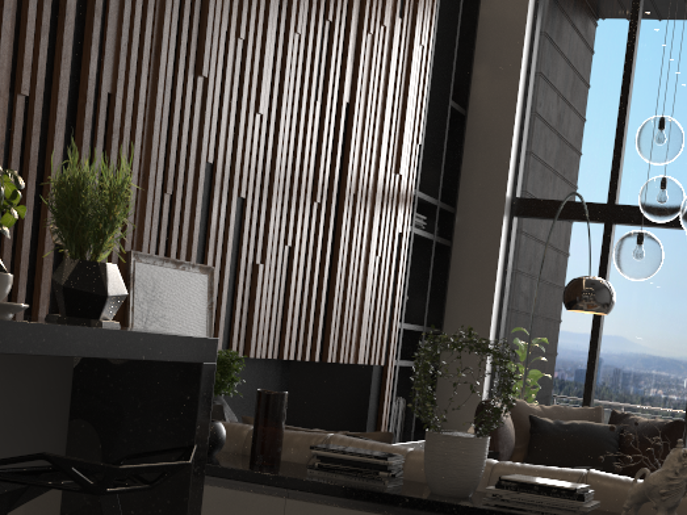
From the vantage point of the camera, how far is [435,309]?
9.83 m

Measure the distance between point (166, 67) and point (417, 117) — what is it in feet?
10.4

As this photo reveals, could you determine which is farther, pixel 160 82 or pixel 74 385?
pixel 160 82

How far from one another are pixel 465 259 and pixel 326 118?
3.09 m

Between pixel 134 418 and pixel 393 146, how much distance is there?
5.93 metres

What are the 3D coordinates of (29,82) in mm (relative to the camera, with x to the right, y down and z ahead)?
(-1190, -652, 4666)

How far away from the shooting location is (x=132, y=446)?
2.30m

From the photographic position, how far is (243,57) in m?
6.17

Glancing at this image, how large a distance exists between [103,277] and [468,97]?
315 inches

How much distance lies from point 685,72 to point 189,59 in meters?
5.21

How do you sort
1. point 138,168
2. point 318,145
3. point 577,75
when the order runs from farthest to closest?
point 577,75 > point 318,145 > point 138,168

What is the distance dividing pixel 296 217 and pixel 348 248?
31.8 inches

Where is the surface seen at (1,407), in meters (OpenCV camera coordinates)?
(-0.64, 0.28, 2.19)

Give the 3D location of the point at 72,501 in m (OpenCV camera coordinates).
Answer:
(-0.55, 0.50, 2.35)

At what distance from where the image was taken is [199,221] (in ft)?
19.1

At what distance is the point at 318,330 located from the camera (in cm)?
715

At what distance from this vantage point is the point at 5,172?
2.33 m

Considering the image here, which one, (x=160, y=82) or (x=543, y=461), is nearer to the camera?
(x=160, y=82)

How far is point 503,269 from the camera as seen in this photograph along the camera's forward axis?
387 inches

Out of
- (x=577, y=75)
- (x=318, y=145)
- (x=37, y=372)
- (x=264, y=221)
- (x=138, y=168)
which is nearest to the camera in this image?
(x=37, y=372)

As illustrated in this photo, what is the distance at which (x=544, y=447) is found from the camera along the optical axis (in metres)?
7.64

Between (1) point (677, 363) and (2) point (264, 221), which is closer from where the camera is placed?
(2) point (264, 221)

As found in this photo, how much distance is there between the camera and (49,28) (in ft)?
15.8
